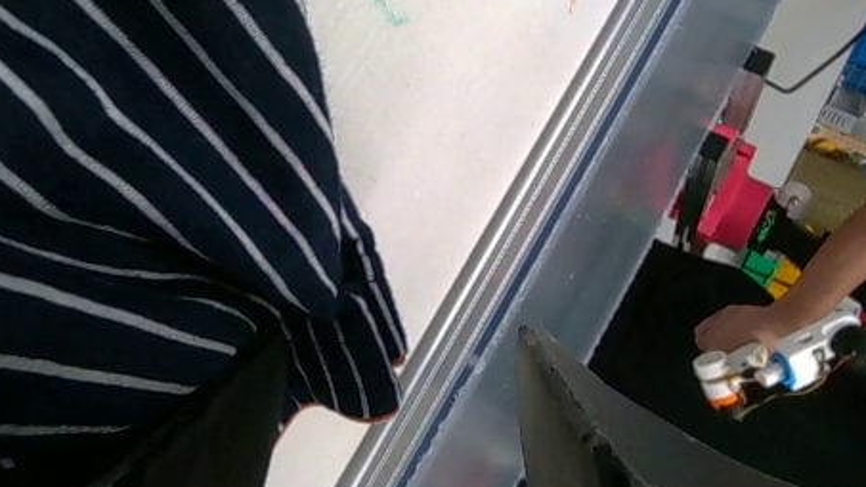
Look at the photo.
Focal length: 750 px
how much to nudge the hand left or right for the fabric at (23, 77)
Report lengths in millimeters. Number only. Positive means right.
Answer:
-34
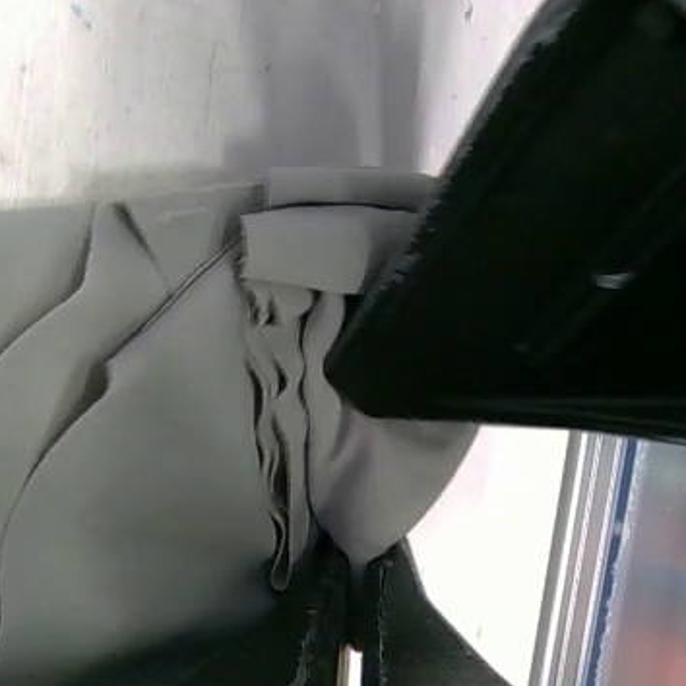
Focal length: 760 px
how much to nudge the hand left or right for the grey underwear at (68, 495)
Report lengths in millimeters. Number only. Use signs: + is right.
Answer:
-34
